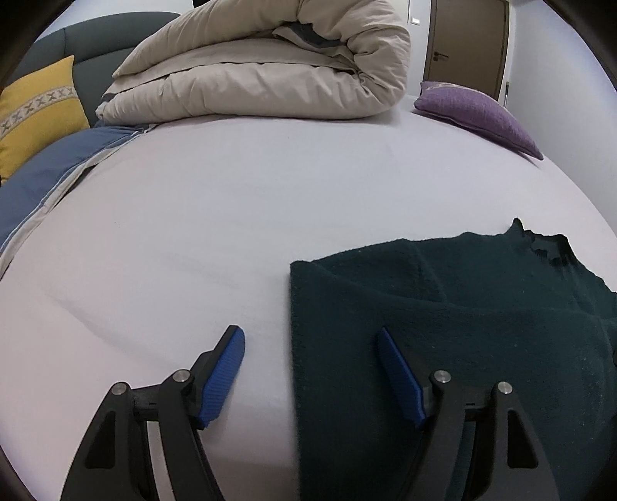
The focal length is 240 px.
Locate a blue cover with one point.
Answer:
[42, 181]

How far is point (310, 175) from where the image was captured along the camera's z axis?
0.759ft

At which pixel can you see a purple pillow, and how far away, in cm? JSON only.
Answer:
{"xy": [478, 112], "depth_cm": 41.7}

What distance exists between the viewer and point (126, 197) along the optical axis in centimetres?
22.3

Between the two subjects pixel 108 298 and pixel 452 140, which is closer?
pixel 108 298

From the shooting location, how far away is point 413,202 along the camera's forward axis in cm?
20.6

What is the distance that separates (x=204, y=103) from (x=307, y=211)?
1.350 ft

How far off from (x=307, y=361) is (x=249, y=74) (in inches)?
18.96

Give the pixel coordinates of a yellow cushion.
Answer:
(34, 112)

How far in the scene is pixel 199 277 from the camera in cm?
14.5

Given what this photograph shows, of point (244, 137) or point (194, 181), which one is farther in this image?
point (244, 137)

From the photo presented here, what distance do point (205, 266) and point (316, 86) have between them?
1.217 ft

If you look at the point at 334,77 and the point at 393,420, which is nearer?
the point at 393,420

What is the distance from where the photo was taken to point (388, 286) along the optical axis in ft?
0.451

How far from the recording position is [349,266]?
0.488 ft

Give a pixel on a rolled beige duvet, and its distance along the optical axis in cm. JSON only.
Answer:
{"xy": [270, 65], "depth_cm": 33.1}

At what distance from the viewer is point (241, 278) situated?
14.5 centimetres

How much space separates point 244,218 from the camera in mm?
185

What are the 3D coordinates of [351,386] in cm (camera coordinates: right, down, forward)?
(2.1, 5.7, 10.3)

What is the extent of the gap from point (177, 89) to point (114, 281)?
1.564 feet

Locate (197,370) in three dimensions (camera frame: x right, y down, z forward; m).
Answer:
(-0.042, 0.039, 0.077)
